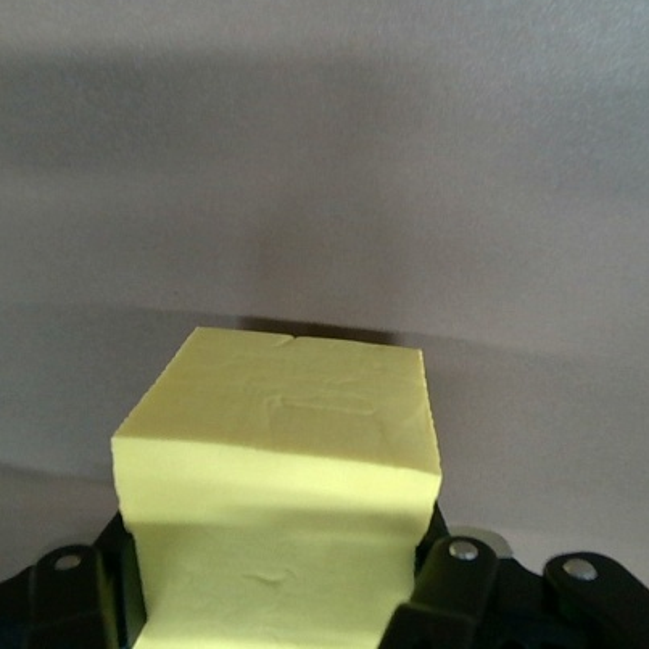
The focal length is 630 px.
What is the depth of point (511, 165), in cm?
16.6
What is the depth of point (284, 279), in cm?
18.3
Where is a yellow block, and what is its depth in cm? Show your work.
Position in the image: (277, 462)
Endpoints: (116, 488), (437, 488)
Size in the image = 437 - 116 = 321 px
Physical size ≈ 5.9 cm
Distance = focal length * physical size / size in the image = 630 * 5.9 / 321 = 11.6 cm
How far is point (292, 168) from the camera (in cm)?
17.3
